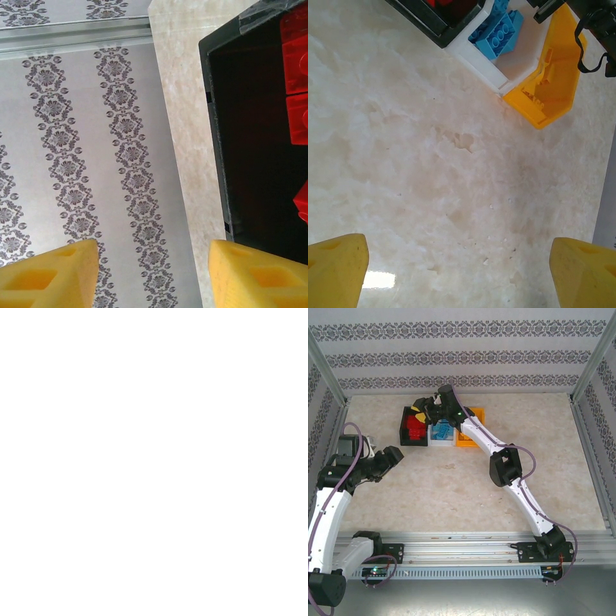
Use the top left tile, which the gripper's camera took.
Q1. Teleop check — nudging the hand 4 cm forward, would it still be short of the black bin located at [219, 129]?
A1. Yes.

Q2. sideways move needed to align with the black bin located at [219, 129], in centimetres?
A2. Right by 4.2 cm.

